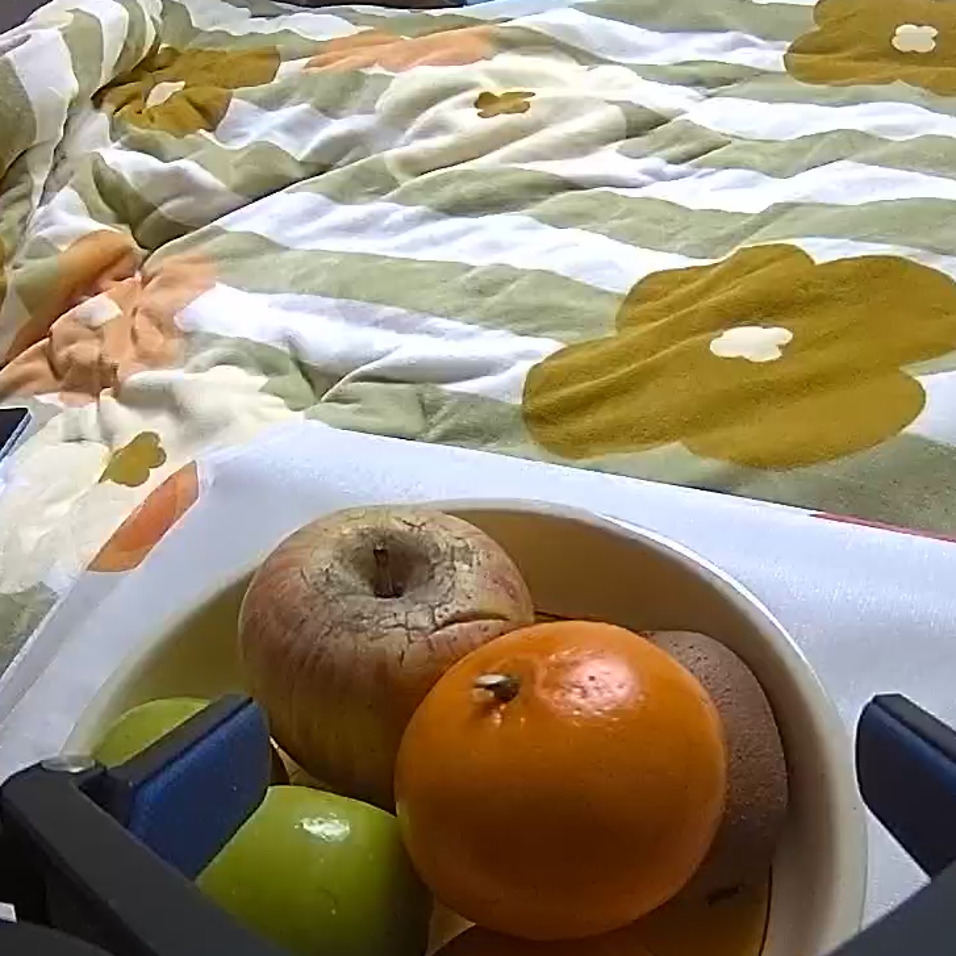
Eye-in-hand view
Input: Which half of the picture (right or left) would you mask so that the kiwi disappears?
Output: right
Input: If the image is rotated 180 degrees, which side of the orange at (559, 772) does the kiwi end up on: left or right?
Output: left
